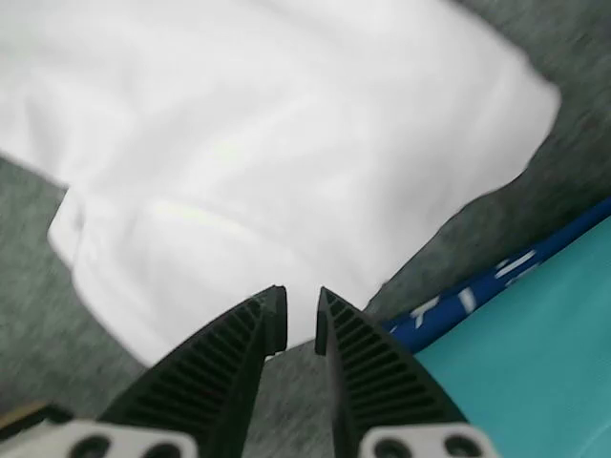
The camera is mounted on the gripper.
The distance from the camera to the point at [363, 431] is 78 mm.
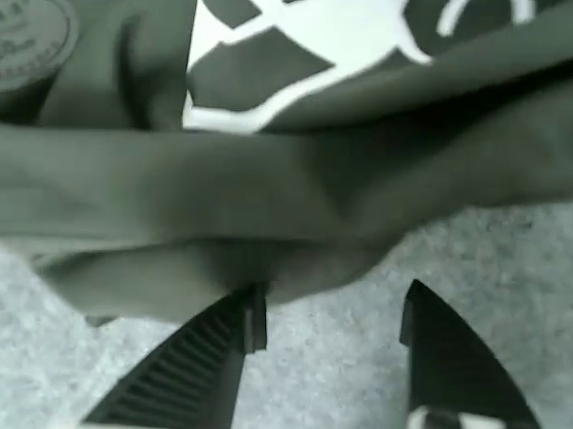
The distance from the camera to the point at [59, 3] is 134 mm.
